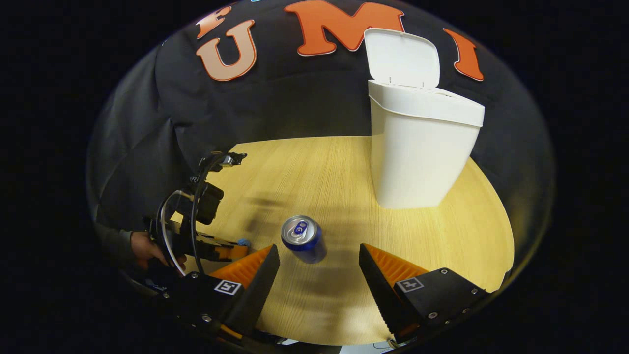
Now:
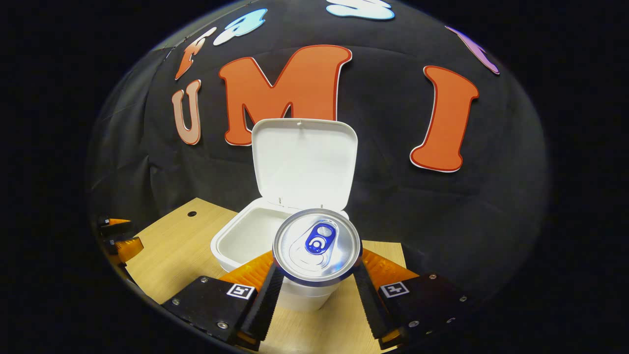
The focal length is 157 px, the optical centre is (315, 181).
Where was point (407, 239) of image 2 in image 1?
hidden
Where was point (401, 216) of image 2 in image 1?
hidden
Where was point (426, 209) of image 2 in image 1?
hidden
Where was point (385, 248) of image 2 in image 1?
hidden
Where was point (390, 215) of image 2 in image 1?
hidden
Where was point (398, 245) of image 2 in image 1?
hidden
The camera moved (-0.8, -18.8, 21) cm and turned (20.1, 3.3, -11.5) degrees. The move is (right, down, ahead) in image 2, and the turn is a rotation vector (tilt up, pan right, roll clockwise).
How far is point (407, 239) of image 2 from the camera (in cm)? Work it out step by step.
In image 1: hidden, so can't triangulate
Depth ≈ 48.1 cm
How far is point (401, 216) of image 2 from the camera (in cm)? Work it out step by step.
In image 1: hidden, so can't triangulate
Depth ≈ 43.0 cm
